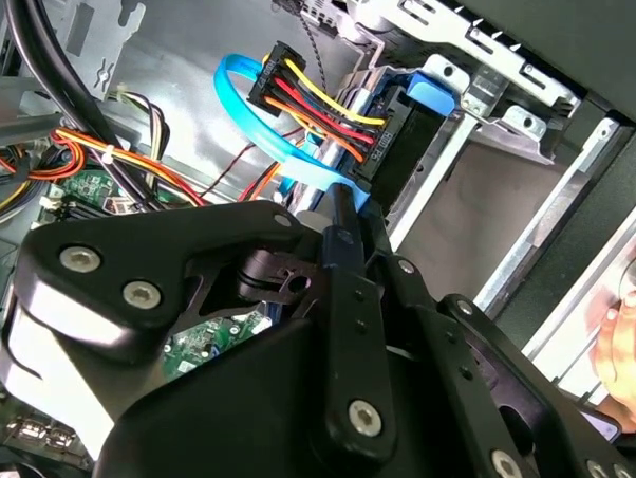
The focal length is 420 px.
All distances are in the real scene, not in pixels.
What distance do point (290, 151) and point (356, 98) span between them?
33mm

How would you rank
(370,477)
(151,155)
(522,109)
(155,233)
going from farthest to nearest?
(151,155)
(522,109)
(155,233)
(370,477)

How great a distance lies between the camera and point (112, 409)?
6.3 centimetres

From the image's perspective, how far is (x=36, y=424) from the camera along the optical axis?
35.3cm

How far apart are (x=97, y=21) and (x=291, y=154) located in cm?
15.2

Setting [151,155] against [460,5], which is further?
[151,155]

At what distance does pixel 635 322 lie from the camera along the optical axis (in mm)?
351

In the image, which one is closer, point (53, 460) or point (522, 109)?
point (522, 109)

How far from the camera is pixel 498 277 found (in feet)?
0.539

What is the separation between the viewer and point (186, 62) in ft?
0.939

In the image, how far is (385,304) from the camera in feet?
0.376

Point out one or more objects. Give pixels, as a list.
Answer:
- flat blue data cable (244,109)

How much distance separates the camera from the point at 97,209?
0.980 ft

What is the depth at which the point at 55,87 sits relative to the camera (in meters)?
0.185

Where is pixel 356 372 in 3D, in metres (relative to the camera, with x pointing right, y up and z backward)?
(0.007, -0.023, -0.072)

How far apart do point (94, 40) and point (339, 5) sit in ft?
0.439

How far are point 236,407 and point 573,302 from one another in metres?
0.388

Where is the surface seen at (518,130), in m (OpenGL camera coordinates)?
(0.075, 0.041, -0.156)
